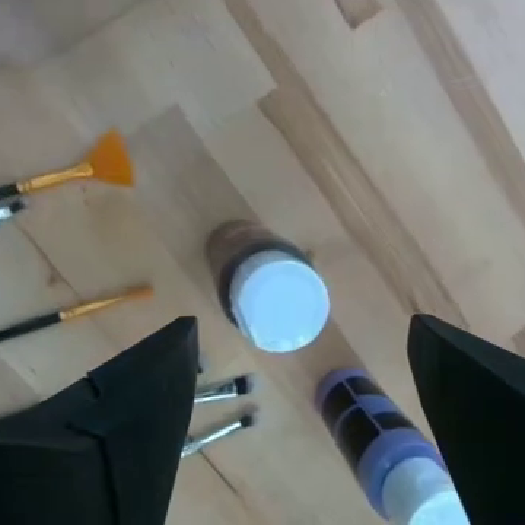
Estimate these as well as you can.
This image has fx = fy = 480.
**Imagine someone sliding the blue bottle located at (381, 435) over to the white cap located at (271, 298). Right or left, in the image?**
Left.

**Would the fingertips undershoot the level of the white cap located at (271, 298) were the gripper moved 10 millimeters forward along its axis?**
Yep.

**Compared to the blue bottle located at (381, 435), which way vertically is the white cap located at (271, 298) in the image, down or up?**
Up.

